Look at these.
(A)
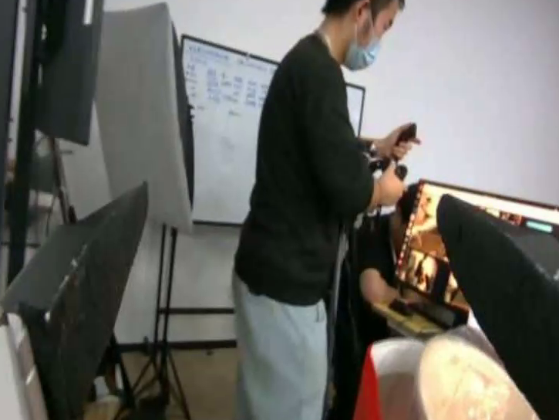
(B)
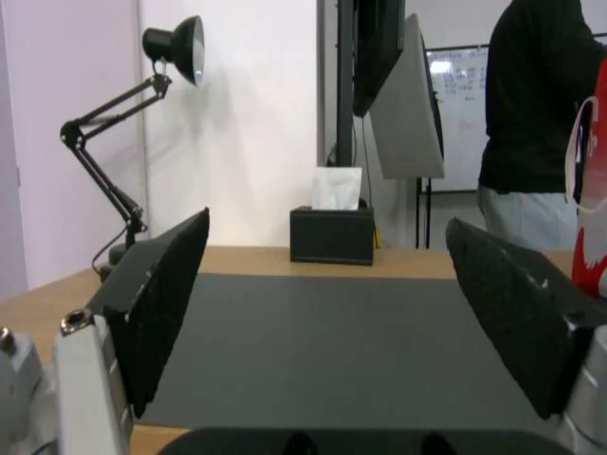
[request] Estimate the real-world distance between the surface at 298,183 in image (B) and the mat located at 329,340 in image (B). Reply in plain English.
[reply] I'd say 0.55 metres.
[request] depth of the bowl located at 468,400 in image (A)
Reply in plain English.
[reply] Close to 0.44 metres.
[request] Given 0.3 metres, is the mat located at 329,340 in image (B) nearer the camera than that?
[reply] No.
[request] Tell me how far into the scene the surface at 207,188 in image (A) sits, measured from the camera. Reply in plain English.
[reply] Roughly 2.69 metres from the viewpoint.
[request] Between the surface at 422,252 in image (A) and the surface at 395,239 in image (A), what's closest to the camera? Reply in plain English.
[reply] It looks like the surface at 422,252 in image (A) is nearer.
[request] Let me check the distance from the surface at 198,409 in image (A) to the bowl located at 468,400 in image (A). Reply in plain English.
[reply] Approximately 2.19 metres.
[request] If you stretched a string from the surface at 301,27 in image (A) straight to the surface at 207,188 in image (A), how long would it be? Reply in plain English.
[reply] About 1.23 metres, straight-line.
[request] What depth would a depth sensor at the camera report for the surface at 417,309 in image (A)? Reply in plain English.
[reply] Estimated at 1.81 metres.
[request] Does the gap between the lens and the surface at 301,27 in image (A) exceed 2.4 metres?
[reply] Yes.
